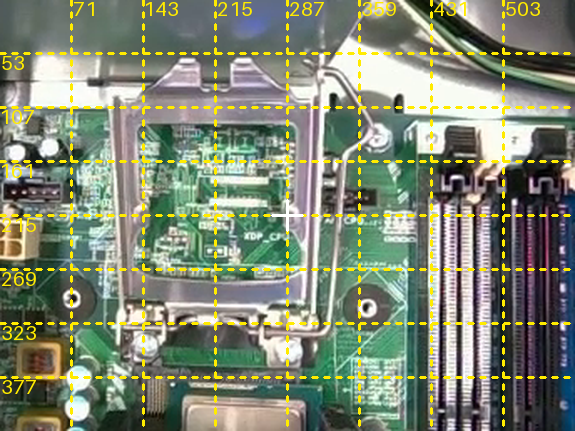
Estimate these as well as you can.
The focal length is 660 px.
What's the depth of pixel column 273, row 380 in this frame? approx. 6.6 in
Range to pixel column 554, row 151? approx. 6.2 in
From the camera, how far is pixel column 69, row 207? approx. 6.5 in
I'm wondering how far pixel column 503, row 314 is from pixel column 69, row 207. approx. 4.4 in
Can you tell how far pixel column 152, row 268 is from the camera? approx. 6.6 in
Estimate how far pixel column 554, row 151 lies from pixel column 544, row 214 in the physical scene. approx. 0.7 in
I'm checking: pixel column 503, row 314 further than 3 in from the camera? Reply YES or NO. YES
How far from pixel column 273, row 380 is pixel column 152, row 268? approx. 1.6 in
